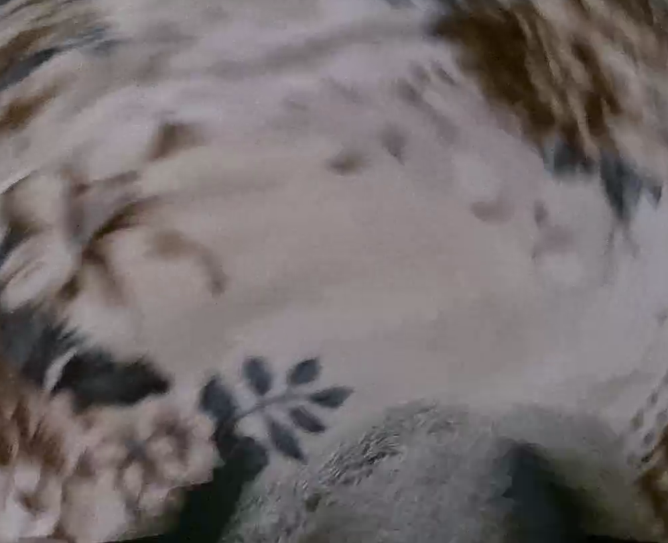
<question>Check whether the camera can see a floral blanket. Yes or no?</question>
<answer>yes</answer>
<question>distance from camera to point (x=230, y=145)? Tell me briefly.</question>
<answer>Somewhere near 0.194 meters.</answer>
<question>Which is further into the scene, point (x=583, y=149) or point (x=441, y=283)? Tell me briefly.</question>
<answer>Point (x=583, y=149) lies farther out.</answer>
